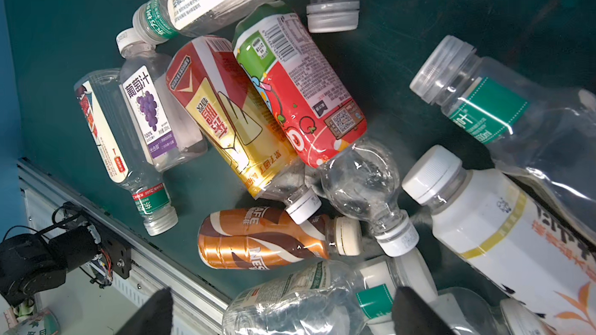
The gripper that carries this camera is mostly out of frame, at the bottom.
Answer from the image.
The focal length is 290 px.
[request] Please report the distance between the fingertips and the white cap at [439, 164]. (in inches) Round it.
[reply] approx 6 inches
